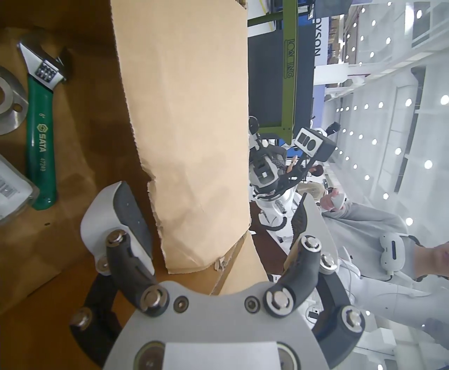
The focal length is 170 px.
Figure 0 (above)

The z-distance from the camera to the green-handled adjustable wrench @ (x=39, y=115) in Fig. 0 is 129 millimetres.
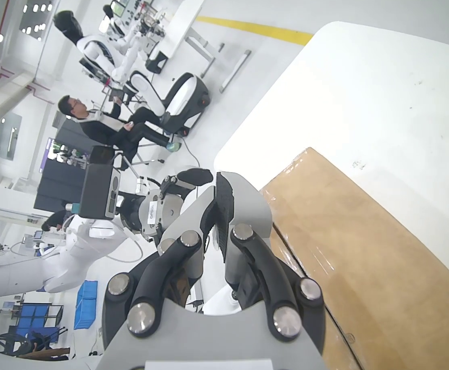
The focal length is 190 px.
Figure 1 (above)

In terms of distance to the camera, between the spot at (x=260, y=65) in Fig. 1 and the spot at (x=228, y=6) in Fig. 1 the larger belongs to the spot at (x=228, y=6) in Fig. 1.
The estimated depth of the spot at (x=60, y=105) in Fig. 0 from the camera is 147 millimetres.
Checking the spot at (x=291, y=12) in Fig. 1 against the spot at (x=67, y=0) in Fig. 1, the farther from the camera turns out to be the spot at (x=67, y=0) in Fig. 1.
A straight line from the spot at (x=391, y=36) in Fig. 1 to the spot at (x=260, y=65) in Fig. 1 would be 1504 millimetres long.
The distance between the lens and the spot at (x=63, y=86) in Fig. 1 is 5346 millimetres.
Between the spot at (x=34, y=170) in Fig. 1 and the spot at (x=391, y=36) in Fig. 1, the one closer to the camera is the spot at (x=391, y=36) in Fig. 1.
